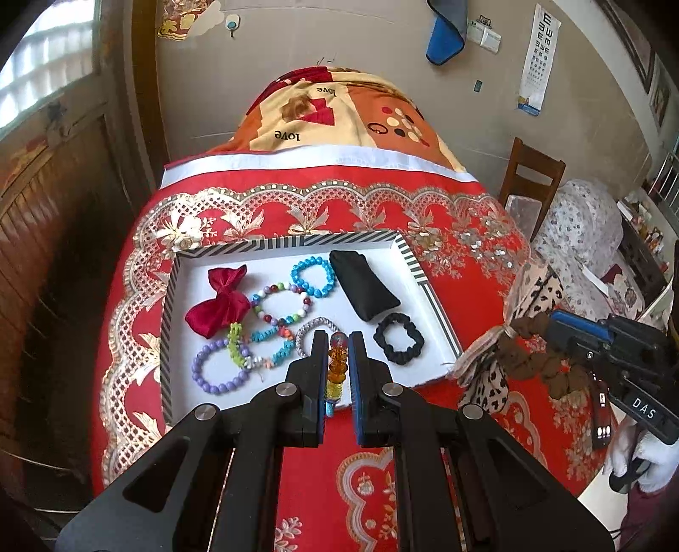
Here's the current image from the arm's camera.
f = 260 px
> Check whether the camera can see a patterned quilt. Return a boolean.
True
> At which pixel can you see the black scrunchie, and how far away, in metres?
(398,338), 0.314 m
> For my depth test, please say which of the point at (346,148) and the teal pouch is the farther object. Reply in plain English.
I can't tell, because I don't see any teal pouch.
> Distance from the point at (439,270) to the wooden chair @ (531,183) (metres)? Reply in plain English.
roughly 0.904 m
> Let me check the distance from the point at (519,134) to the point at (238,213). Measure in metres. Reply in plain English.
Around 1.157 m.
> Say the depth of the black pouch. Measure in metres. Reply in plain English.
About 0.322 m.
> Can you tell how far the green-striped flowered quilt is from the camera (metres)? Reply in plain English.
This photo doesn't show any green-striped flowered quilt.
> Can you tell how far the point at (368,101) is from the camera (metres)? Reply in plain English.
That's 0.580 m.
